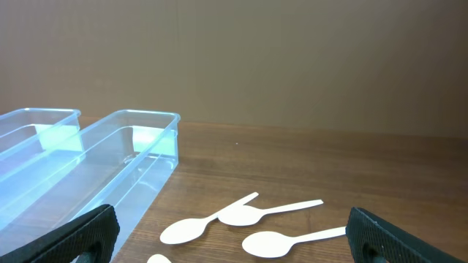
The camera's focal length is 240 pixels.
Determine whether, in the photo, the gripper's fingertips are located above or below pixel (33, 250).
Above.
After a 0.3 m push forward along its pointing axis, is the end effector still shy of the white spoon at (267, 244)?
No.
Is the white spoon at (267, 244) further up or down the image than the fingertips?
Down.
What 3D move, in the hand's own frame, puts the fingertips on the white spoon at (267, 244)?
0.043 m right; 0.179 m down; 0.137 m forward.
